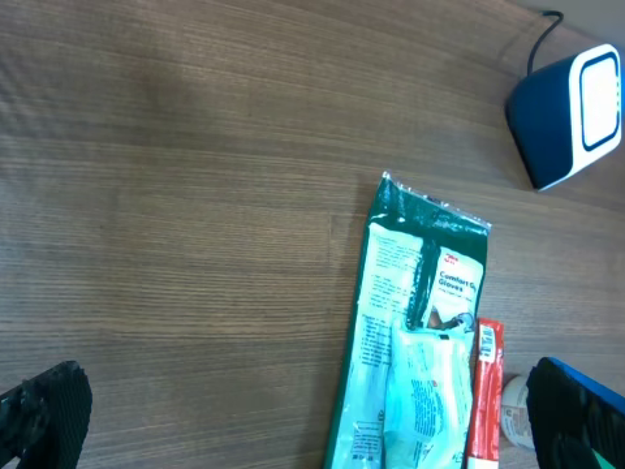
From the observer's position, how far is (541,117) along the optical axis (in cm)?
42.0

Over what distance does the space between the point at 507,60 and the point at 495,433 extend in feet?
1.29

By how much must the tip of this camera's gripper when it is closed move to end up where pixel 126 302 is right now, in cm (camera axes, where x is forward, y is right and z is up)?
(18.5, -12.2, -1.2)

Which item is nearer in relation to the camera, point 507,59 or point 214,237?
point 214,237

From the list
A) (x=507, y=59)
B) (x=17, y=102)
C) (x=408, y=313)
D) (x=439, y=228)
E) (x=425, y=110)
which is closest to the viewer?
(x=17, y=102)

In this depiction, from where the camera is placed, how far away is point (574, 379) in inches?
3.10

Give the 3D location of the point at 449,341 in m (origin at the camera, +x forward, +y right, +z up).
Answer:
(0.332, 0.108, -0.085)

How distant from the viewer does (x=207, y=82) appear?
32.6cm

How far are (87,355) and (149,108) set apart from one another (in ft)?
0.57

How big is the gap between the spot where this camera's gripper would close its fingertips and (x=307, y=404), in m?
0.24

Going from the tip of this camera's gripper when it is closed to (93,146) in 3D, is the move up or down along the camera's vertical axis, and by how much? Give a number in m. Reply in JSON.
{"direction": "up", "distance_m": 0.094}

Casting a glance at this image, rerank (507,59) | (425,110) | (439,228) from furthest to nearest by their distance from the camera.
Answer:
(507,59) > (425,110) > (439,228)

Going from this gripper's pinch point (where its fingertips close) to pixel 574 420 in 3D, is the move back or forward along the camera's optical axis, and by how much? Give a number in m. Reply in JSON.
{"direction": "back", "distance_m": 0.021}

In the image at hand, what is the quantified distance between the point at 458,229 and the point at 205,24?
11.11 inches

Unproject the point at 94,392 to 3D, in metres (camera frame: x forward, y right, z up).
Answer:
(0.264, -0.138, -0.100)

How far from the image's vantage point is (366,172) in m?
0.37

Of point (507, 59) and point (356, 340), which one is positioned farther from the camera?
point (507, 59)

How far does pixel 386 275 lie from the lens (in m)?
0.35

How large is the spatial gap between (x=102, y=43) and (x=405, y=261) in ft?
0.93

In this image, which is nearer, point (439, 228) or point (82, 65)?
point (82, 65)

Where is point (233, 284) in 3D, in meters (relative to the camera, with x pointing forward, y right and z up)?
(0.311, -0.058, -0.037)

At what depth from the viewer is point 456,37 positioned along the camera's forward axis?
0.45 metres

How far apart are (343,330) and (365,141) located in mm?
166

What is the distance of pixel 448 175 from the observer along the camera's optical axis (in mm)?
414

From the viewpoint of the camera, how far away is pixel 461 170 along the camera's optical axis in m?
0.42

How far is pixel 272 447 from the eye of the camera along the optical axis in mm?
305

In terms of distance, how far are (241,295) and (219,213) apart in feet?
0.21
